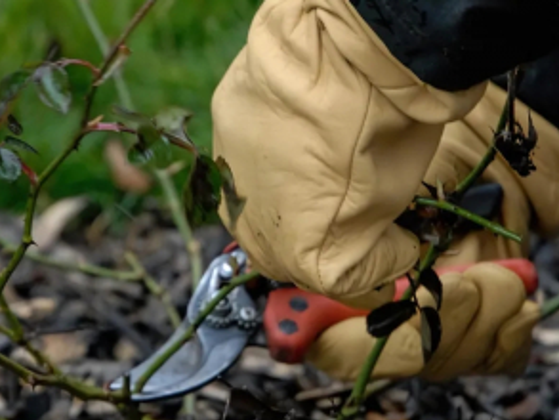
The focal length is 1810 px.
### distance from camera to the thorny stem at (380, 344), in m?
0.812 meters from the camera.

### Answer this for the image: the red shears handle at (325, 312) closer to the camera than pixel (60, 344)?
yes

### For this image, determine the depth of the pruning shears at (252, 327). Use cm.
87.0 centimeters or so.

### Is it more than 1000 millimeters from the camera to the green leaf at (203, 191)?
no

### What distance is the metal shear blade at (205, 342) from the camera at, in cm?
Roughly 86.9 centimeters.

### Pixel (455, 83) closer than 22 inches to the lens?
no

